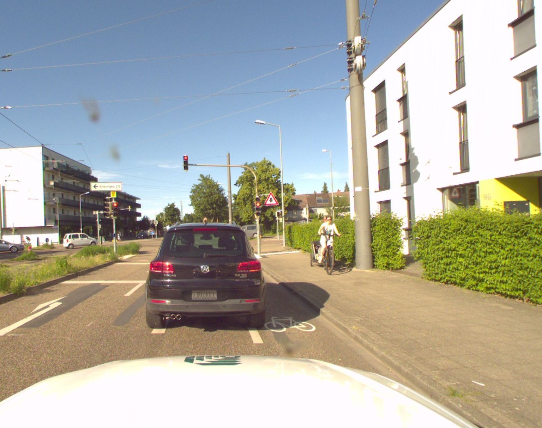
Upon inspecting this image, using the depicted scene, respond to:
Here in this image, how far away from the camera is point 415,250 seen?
9308mm

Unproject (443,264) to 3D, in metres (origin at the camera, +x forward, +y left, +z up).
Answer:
(8.56, -3.74, -1.15)

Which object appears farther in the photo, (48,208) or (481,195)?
(48,208)

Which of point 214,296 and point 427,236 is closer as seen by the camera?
point 214,296

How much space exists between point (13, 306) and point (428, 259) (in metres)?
9.37

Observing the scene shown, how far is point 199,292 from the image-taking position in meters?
4.57

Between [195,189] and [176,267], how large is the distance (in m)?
64.5

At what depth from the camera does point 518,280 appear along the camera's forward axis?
680 cm

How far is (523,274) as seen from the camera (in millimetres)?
6656

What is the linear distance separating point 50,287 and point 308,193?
7272cm

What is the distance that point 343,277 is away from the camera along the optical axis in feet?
31.6

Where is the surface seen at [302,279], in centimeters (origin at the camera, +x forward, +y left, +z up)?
(967, -77, -178)

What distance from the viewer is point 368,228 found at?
37.5 ft

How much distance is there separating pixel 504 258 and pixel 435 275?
201 cm

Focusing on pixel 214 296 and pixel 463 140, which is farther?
pixel 463 140

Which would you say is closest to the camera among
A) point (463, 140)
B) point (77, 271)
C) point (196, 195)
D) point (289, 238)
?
point (77, 271)

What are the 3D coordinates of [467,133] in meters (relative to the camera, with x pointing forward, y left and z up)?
(13.33, -6.47, 2.70)

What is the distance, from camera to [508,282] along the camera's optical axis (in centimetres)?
708

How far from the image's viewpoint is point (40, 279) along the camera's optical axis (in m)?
8.97

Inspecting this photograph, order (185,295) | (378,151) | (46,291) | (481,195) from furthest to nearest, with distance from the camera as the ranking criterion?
1. (378,151)
2. (481,195)
3. (46,291)
4. (185,295)

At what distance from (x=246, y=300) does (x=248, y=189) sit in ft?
149

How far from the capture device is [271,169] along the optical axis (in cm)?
5170

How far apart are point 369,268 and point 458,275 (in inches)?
130
